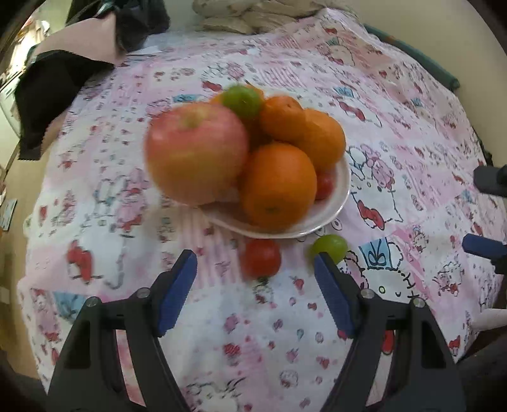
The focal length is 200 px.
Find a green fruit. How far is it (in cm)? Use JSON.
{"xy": [335, 245], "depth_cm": 16.0}
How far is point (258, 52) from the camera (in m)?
0.434
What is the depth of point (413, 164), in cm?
25.4
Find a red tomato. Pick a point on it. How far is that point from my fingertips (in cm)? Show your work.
Where the fingertips would meet: at (254, 253), depth ≈ 13.1 cm
Red tomato: at (261, 258), depth ≈ 15.2 cm
Ahead = object depth - fingertip depth = 15.2 - 13.1 = 2.1 cm
Right of the fingertips ≈ 0.6 cm
Down from the fingertips ≈ 0.9 cm
Straight-line distance = √(ahead² + right² + down²) = √(2.1² + 0.6² + 0.9²) = 2.4 cm
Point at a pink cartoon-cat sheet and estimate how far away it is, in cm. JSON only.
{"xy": [245, 346], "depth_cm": 12.8}
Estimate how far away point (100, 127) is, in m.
0.231
